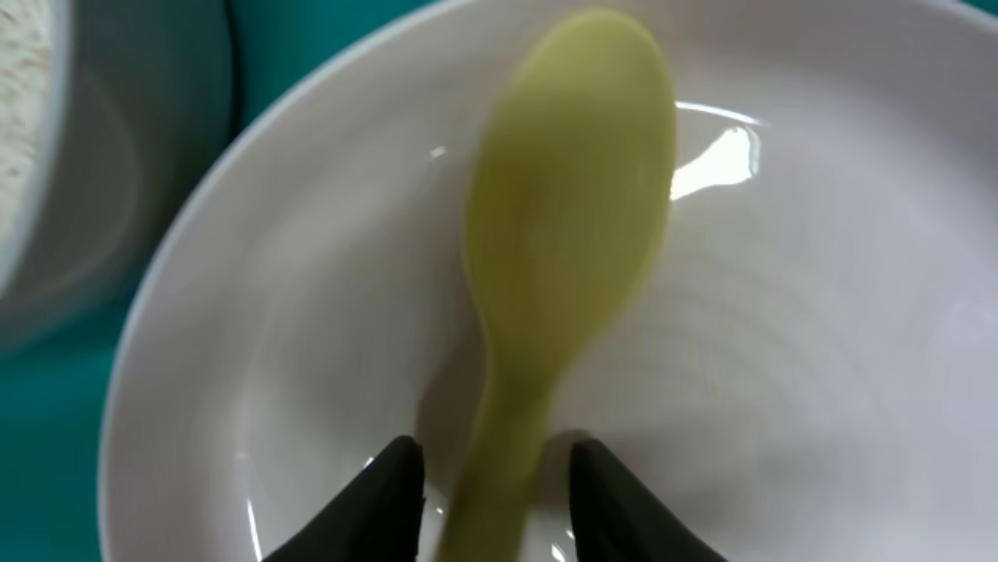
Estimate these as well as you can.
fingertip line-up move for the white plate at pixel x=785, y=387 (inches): 2.1 to the right, then 0.5 up
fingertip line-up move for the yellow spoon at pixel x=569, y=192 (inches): 0.5 to the right, then 1.9 up
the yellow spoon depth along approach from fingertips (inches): 0.5
